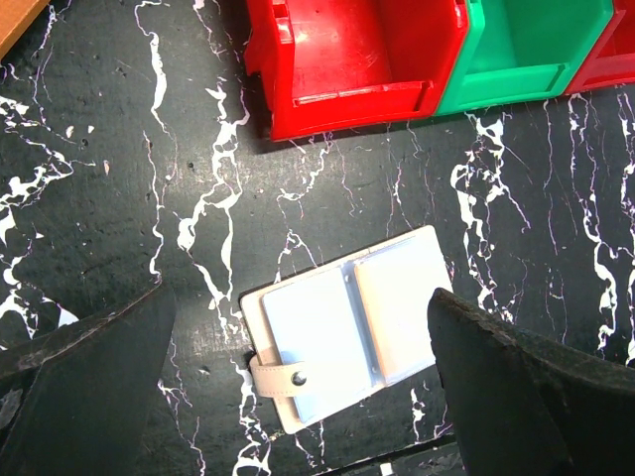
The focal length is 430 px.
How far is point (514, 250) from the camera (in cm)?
36.3
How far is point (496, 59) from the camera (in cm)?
35.0
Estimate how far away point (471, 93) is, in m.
0.30
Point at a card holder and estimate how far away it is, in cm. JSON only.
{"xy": [337, 319], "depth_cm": 30.2}
